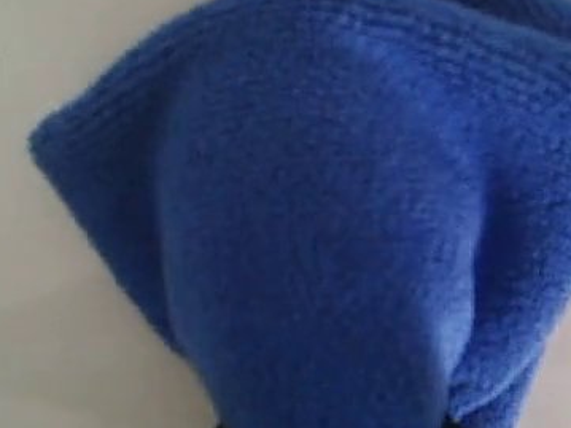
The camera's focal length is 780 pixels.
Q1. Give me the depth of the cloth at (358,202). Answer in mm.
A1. 86 millimetres

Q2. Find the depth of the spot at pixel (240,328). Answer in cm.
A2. 9 centimetres

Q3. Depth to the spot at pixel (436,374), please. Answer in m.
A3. 0.09 metres

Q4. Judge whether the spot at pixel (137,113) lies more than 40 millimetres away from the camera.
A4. yes

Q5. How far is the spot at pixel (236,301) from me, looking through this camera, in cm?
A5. 9 centimetres

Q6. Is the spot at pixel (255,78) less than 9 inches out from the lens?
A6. yes

